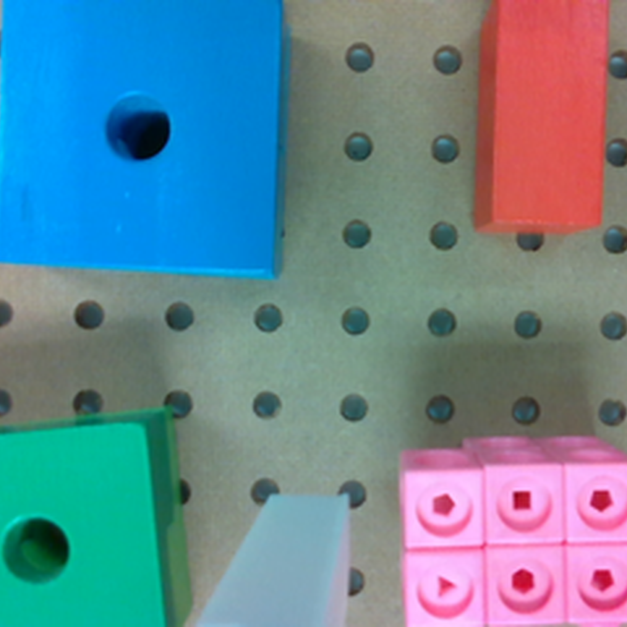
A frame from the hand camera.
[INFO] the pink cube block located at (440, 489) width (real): 19 mm.
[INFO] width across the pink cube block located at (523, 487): 19 mm.
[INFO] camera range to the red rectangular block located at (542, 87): 204 mm.
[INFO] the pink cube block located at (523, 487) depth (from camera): 197 mm.
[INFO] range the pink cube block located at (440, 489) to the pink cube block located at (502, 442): 38 mm.
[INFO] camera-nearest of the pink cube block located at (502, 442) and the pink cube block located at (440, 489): The pink cube block located at (440, 489).
